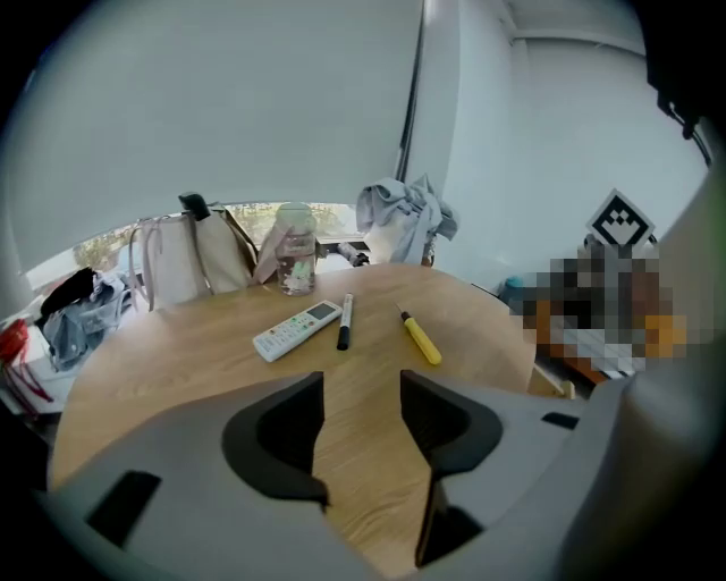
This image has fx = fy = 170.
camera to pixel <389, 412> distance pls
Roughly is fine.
about 17 centimeters

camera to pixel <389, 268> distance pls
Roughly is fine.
about 55 centimeters

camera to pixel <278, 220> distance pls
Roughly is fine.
about 27 centimeters

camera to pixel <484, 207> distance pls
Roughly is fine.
about 103 centimeters

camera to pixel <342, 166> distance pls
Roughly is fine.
about 62 centimeters

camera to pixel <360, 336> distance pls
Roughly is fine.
about 27 centimeters

